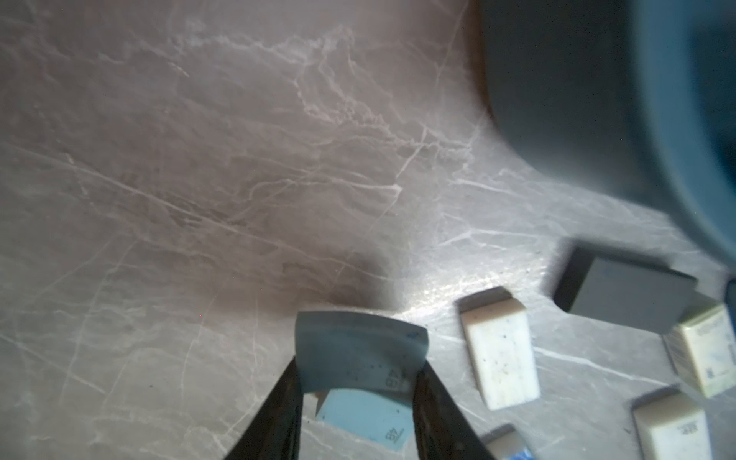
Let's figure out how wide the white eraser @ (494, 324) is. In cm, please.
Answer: Around 2.5 centimetres across.
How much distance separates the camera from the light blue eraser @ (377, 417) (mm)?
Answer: 117 millimetres.
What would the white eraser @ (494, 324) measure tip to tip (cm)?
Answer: I'd say 4.6 centimetres.
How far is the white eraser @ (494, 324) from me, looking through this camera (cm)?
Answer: About 10.5 centimetres.
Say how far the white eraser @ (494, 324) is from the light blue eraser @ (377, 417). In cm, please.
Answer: About 6.6 centimetres.
